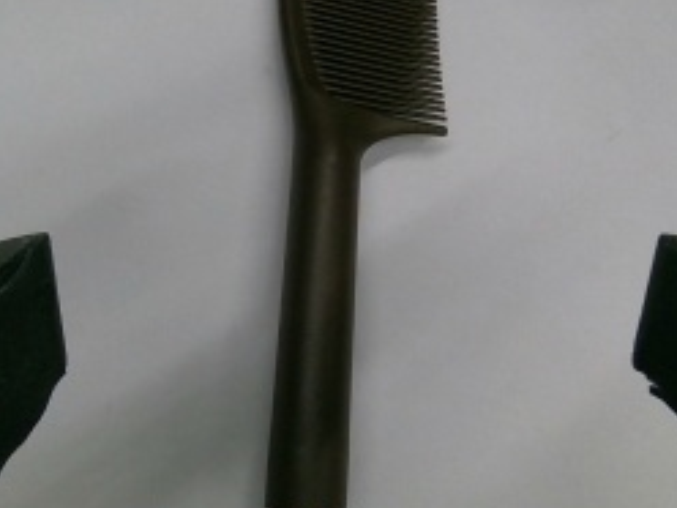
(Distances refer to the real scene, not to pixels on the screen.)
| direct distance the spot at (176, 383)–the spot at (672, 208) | 16.2 cm |
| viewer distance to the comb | 15.4 cm |
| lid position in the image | Lid not visible |
